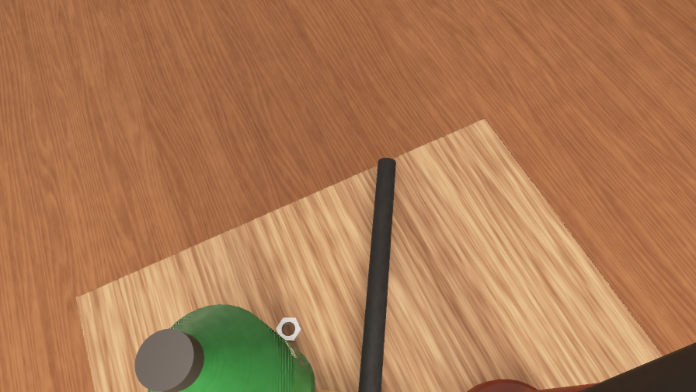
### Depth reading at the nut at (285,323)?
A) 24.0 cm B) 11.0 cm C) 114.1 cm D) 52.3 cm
D) 52.3 cm

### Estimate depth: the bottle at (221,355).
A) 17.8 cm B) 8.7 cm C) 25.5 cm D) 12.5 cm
C) 25.5 cm

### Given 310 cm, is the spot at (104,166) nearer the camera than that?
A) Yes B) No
A) Yes

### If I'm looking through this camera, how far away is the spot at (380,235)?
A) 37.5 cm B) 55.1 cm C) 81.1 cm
B) 55.1 cm

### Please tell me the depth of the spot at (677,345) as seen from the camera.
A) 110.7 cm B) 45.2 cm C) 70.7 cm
A) 110.7 cm

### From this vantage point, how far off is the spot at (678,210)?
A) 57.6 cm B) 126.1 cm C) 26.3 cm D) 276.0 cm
B) 126.1 cm

